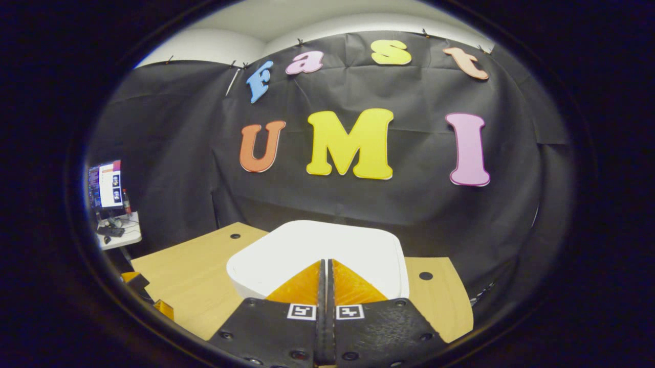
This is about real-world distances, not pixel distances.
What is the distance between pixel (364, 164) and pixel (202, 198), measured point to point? 102.0 centimeters.
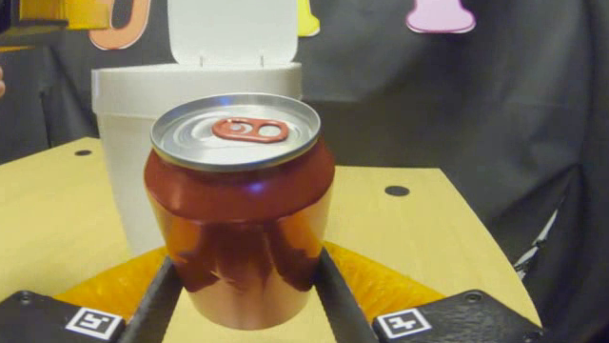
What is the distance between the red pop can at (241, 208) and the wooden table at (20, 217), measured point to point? 58.9 centimeters.
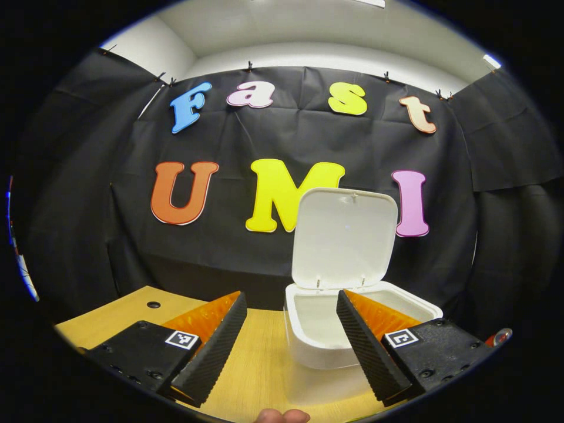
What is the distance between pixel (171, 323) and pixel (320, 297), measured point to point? 24.8 centimeters.
